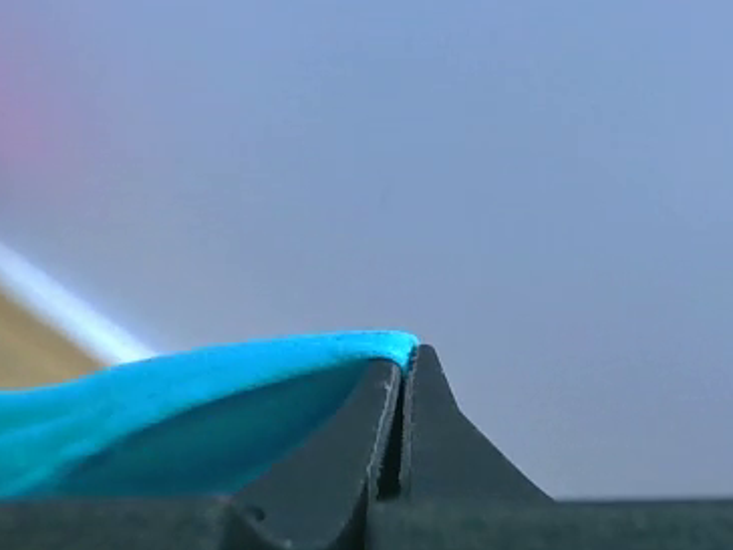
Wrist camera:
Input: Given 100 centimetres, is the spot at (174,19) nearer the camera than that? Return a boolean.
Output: true
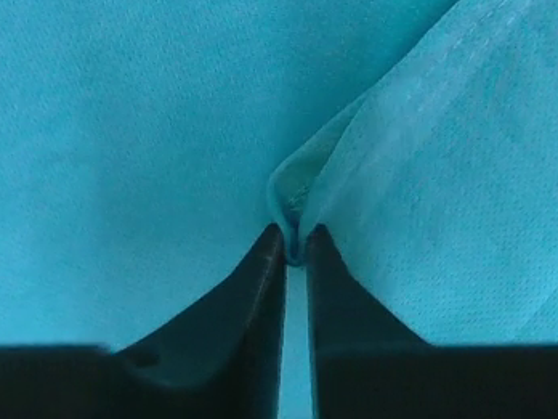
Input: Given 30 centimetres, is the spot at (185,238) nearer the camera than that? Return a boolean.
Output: true
